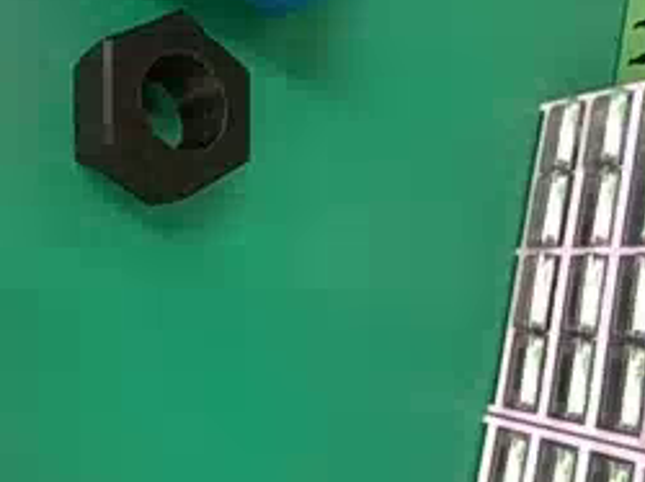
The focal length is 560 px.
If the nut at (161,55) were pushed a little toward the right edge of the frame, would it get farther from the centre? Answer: no
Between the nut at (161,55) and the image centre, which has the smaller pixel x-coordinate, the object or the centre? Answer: the object
